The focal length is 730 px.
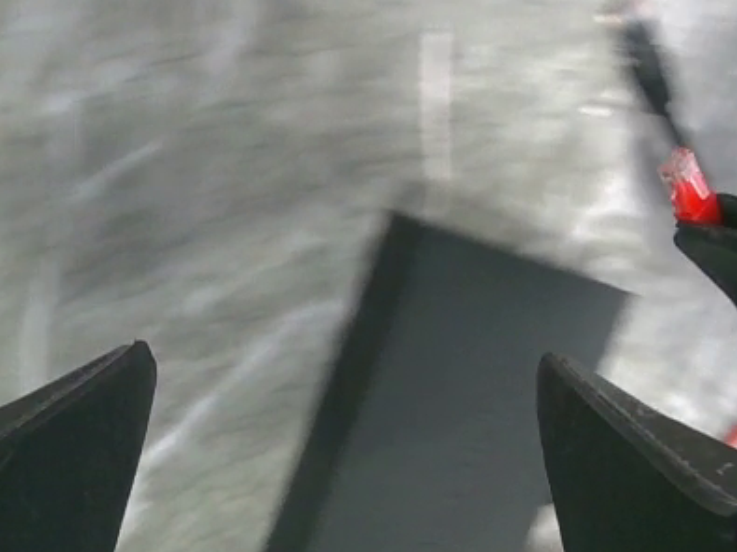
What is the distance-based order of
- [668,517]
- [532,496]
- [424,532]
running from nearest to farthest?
[668,517]
[424,532]
[532,496]

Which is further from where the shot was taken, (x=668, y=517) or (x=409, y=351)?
(x=409, y=351)

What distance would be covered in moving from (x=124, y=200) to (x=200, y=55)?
4.2 centimetres

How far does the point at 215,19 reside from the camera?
0.19 metres

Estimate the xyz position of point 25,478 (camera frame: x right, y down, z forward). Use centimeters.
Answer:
(-4.6, 2.7, 9.7)

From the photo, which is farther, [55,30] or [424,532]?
[424,532]

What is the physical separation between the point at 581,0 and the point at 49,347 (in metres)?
0.20

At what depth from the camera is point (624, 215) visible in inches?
11.20

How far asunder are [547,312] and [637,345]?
3.61 inches

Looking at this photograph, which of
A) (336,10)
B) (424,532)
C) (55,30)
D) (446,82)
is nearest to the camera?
(55,30)

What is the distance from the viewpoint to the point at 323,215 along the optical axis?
22.0 centimetres

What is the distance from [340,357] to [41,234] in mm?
96

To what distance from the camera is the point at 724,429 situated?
14.63 inches

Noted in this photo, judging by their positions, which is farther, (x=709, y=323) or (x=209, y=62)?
(x=709, y=323)

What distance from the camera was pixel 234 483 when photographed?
0.23 m

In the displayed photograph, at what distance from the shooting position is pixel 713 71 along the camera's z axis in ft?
0.93

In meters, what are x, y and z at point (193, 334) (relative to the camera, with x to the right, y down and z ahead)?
(-0.051, 0.017, 0.211)

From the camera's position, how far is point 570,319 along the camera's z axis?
25.1 centimetres

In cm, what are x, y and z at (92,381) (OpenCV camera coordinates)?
(-4.6, 1.8, 12.2)

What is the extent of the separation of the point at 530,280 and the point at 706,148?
11.8cm

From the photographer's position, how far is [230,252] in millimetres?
209

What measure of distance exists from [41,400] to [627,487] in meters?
0.09

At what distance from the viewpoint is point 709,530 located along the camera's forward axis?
7.2cm
